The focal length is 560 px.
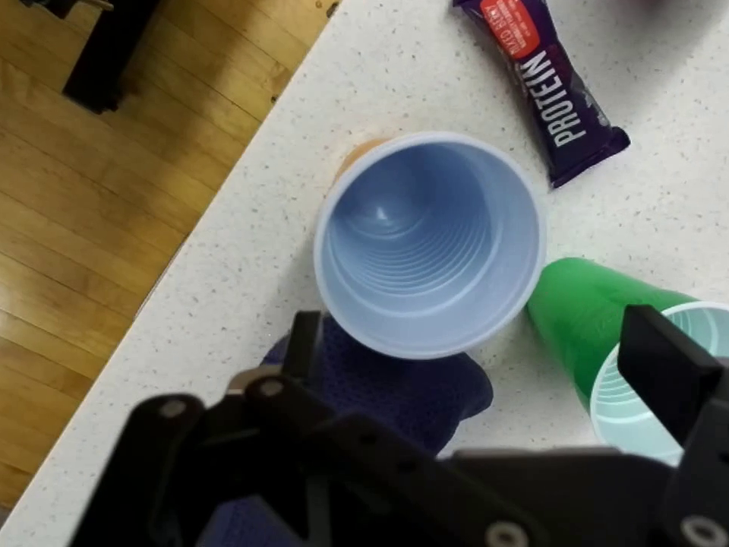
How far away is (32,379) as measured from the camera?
1.300 metres

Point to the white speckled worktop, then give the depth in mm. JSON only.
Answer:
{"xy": [712, 213], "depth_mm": 371}

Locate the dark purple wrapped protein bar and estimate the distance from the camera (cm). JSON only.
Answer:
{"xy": [545, 91], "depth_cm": 29.8}

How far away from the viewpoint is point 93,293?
49.00 inches

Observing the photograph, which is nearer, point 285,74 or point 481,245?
point 481,245

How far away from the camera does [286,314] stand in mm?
350

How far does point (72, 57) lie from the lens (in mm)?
1078

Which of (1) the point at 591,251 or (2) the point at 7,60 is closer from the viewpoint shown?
(1) the point at 591,251

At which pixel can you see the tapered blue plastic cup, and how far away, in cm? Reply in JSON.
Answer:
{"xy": [430, 247], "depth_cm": 30.7}

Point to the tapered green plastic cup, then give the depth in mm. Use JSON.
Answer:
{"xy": [594, 327], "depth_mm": 288}

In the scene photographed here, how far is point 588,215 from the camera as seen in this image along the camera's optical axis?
358mm

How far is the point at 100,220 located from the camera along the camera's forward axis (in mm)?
1191

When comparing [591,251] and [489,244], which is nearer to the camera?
[489,244]

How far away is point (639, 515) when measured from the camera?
8.3 centimetres

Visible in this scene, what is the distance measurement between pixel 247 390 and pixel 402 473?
4.4 cm

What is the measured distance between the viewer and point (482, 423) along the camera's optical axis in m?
0.401

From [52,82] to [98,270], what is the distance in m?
0.393

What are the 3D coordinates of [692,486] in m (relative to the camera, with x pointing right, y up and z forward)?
(0.046, -0.030, 0.078)

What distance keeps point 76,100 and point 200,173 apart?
0.262m

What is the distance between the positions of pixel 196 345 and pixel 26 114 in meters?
1.006

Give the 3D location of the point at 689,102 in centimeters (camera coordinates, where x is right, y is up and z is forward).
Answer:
(20.0, 10.5, 34.3)
